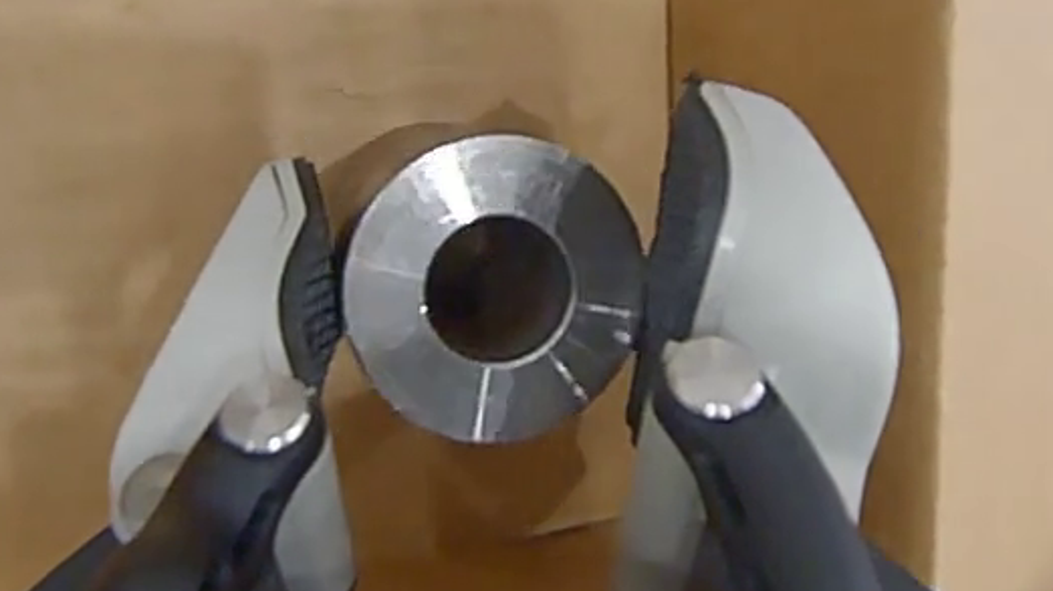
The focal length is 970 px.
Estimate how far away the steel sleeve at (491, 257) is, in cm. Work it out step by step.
True size ≈ 3.7 cm
Endpoints: (491, 136), (491, 444)
Size in pixels = 444 - 136 = 308 px
Depth = focal length · true size / size in pixels = 970 · 3.7 / 308 = 11.7 cm
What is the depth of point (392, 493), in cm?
17.0
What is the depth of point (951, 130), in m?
0.115
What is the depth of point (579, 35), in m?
0.170
